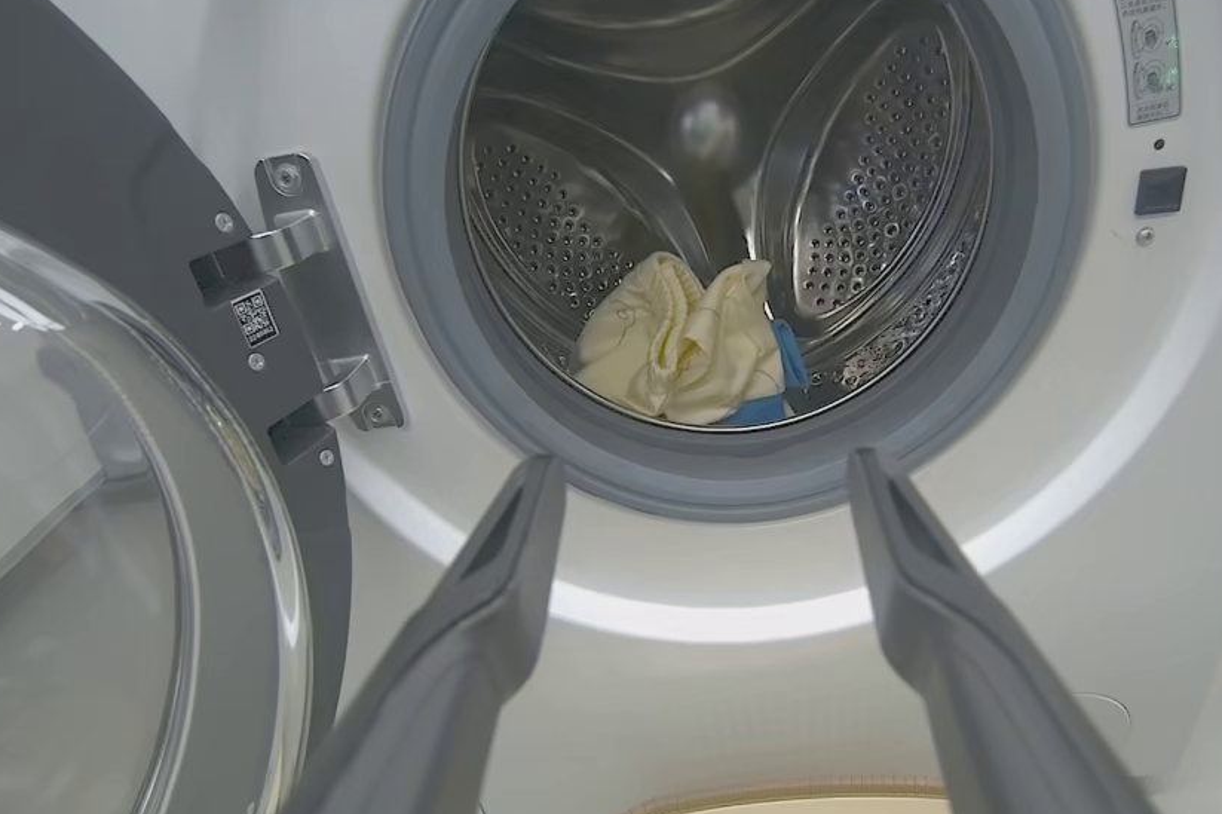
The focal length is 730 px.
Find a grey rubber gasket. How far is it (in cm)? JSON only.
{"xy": [760, 474], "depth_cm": 41.0}
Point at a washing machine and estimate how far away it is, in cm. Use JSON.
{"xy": [318, 80], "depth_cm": 31.1}
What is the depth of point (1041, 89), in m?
0.310
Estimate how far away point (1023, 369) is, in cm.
37.6
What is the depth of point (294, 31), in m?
0.301
